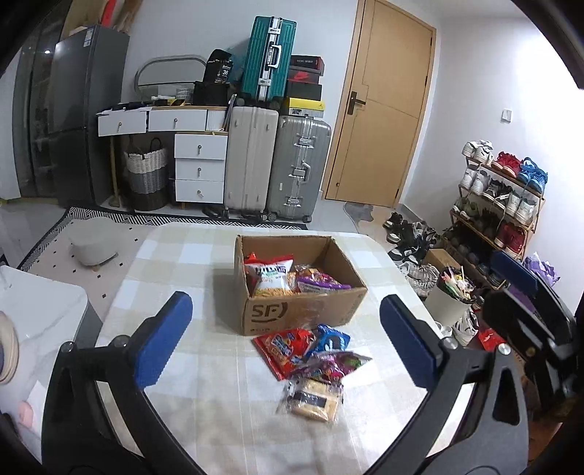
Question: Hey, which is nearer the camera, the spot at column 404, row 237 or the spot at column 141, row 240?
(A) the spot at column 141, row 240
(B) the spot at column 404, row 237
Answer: (A) the spot at column 141, row 240

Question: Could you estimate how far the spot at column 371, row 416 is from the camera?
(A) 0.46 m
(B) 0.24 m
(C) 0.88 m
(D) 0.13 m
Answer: (B) 0.24 m

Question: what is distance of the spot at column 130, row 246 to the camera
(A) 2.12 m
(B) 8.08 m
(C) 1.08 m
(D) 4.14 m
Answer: (C) 1.08 m

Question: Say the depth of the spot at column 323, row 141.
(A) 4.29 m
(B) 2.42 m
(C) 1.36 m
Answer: (C) 1.36 m

